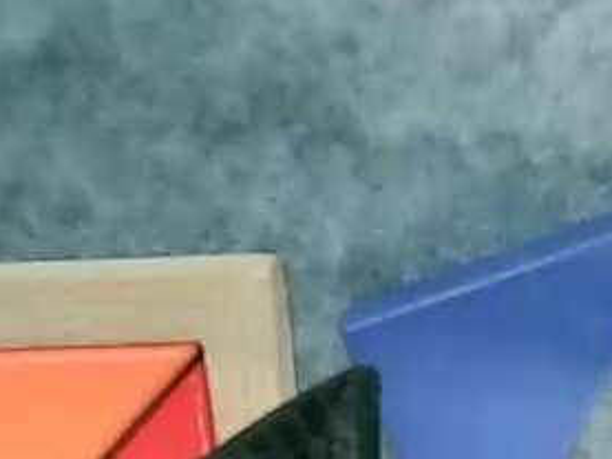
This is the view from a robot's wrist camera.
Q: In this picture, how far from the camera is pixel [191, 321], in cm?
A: ~13.2 cm.
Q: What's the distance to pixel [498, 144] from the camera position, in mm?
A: ~127 mm.
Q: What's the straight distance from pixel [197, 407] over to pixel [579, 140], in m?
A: ~0.061 m.
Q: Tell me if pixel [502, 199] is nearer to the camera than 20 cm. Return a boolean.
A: True
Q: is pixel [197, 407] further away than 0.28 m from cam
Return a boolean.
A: False
